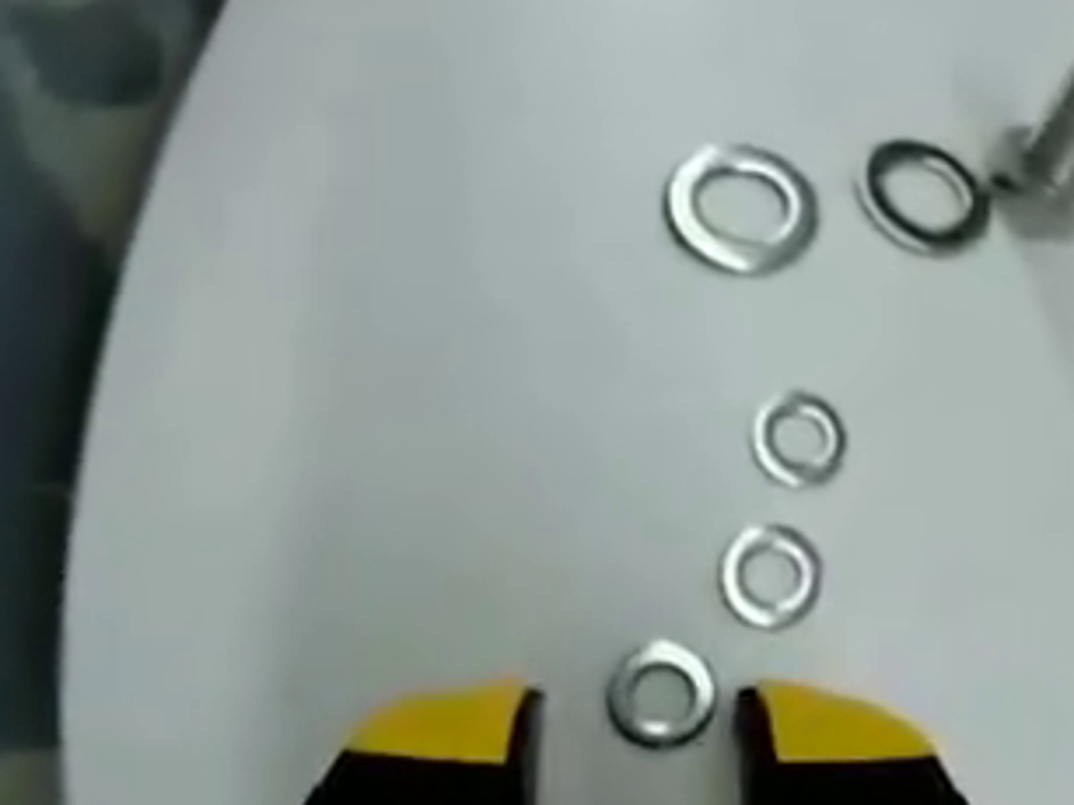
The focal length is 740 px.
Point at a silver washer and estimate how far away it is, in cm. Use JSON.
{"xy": [729, 253], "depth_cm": 16.2}
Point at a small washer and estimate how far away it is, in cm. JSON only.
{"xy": [767, 540], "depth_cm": 13.4}
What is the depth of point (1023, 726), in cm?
11.6
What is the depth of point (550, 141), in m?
0.178
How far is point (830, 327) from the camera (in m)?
0.154
